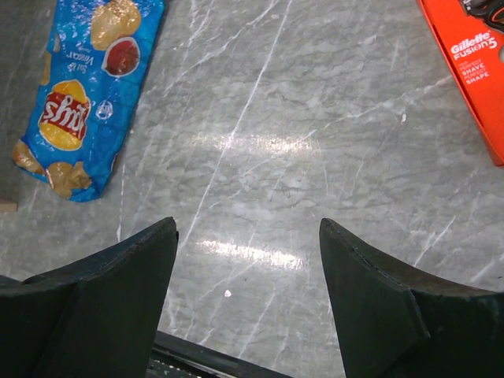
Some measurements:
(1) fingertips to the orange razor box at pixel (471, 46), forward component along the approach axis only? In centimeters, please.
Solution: Approximately 17.4 cm.
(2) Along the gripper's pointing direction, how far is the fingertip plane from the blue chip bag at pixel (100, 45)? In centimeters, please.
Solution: That'd be 32.3 cm.
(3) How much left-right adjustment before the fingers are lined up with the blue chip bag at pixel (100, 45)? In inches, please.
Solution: I'd say 8.2 in left.
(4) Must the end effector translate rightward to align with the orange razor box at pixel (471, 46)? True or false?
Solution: true
